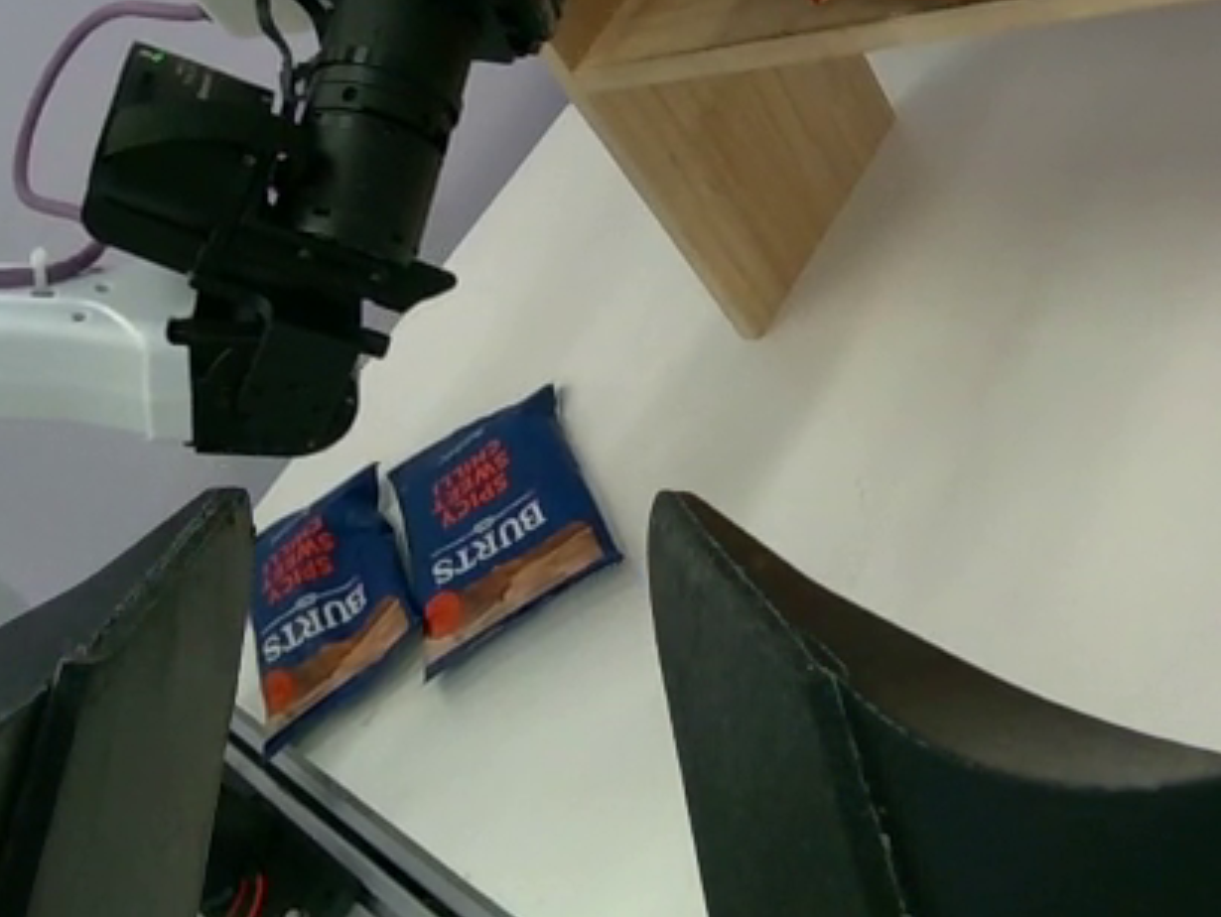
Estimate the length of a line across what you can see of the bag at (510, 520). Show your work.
Actual size: about 12.3 cm
Edge pixels: (411, 572), (582, 483)
Size in the image = sqrt((582 - 411)^2 + (572 - 483)^2) = 193 px
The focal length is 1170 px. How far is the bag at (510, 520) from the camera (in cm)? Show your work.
Distance = focal length * actual size / size in the image = 1170 * 12.3 / 193 = 74.6 cm
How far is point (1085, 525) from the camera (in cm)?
50.0
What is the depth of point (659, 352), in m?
0.765
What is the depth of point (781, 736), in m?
0.088
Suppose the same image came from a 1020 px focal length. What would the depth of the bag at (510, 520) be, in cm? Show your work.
Distance = focal length * actual size / size in the image = 1020 * 12.3 / 193 = 65.0 cm
